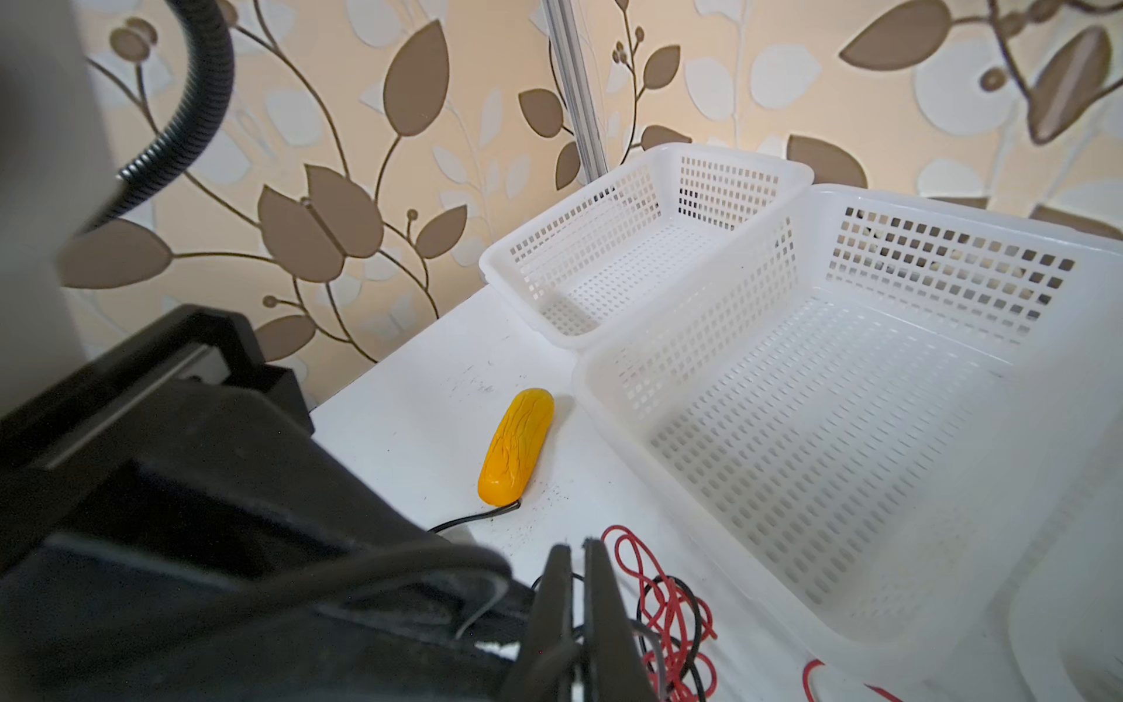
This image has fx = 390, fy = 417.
For the slowest grab of the white perforated plastic basket seen at 860,401, should the gripper parked at the left or right edge of the picture be used? left
Which of the image's two halves, right or left, should you print if you want the white perforated plastic basket seen at 860,401 out of the print? left
